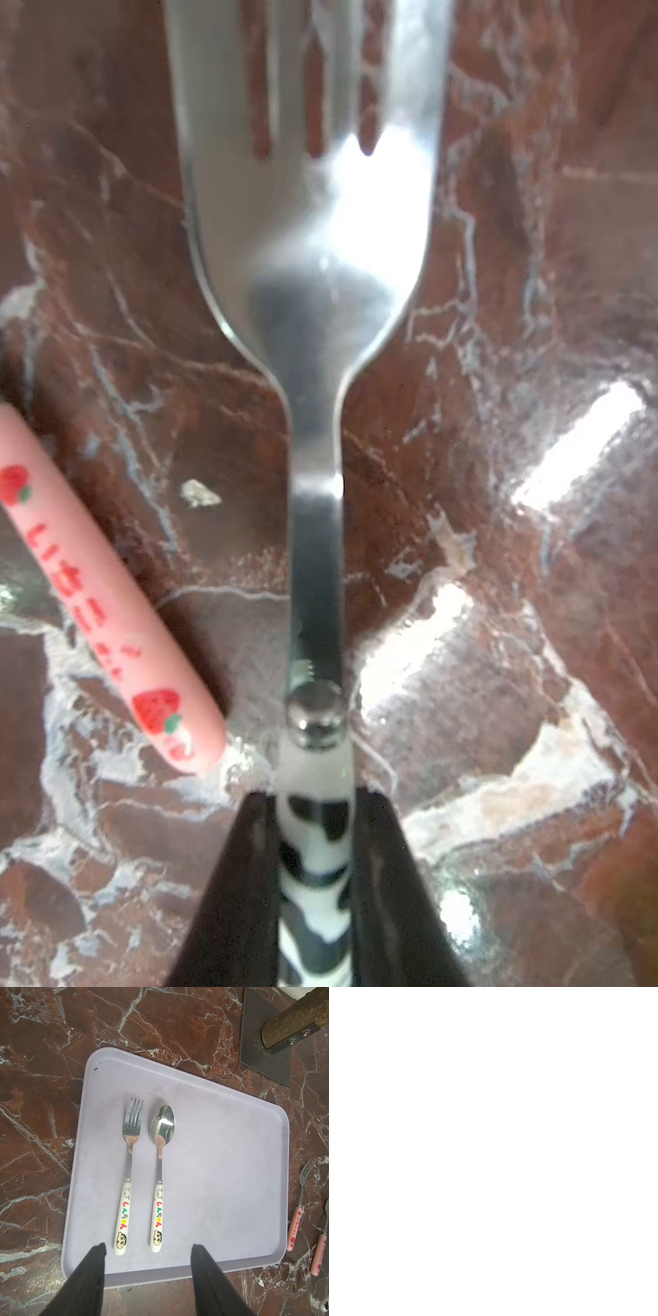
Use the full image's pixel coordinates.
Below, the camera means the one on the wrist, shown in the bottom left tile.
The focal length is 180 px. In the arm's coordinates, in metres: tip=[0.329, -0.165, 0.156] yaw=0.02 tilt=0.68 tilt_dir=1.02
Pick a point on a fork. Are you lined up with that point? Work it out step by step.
Fork: pixel (127, 1180)
Where the gripper would land if it went straight down: (100, 1205)
Gap right in the picture: about 0.031 m
Gap up in the picture: about 0.027 m
Picture right, in the arm's axes = (cos(yaw), sin(yaw)) = (cos(0.02), sin(0.02)) = (1.000, 0.020)
Picture up, in the arm's axes = (-sin(yaw), cos(yaw)) = (-0.020, 1.000)
Move = gap right * picture right + gap up * picture up = 0.031 * (1.000, 0.020) + 0.027 * (-0.020, 1.000) = (0.030, 0.028) m
Goal = tip + move = (0.329, -0.165) + (0.030, 0.028) = (0.359, -0.137) m
Distance to move = sqrt(0.030^2 + 0.028^2) = 0.041 m
Lined up (within 0.02 m)? 0.041 >= 0.02, so no
